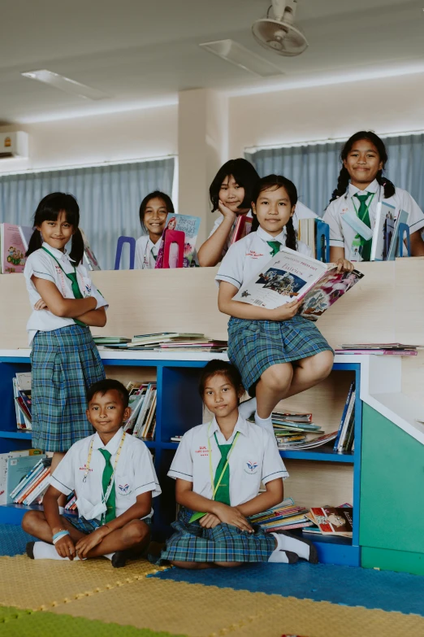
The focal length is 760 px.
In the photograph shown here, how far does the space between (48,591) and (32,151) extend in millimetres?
5849

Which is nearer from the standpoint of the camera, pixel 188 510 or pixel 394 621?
pixel 394 621

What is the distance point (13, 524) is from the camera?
9.47 ft

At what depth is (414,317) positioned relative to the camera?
2553 millimetres

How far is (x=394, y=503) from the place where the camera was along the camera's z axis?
7.43 feet

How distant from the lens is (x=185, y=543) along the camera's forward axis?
2213 millimetres

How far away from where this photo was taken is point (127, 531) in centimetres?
226

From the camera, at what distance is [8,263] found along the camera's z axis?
11.0 feet

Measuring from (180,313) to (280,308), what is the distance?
72 centimetres

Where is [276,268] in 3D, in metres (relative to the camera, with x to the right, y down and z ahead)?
(0.20, -0.15, 2.33)

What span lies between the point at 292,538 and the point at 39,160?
5611 mm

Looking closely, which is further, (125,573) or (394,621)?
(125,573)

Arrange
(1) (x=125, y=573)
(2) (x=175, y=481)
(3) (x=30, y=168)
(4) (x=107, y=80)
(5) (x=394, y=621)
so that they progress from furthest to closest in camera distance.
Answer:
(3) (x=30, y=168) → (4) (x=107, y=80) → (2) (x=175, y=481) → (1) (x=125, y=573) → (5) (x=394, y=621)

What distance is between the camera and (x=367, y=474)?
7.58 ft

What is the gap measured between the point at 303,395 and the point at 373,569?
0.71 m

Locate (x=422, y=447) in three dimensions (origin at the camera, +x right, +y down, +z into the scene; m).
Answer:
(0.63, 0.38, 2.25)

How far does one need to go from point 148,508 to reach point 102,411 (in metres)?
0.34

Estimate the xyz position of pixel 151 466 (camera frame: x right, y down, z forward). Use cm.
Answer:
(-19, 47, 241)

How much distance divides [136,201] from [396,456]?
481 centimetres

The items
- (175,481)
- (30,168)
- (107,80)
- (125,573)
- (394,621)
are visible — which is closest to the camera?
(394,621)

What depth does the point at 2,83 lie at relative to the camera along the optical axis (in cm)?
607

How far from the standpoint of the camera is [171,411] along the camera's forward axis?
107 inches

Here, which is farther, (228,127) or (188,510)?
(228,127)
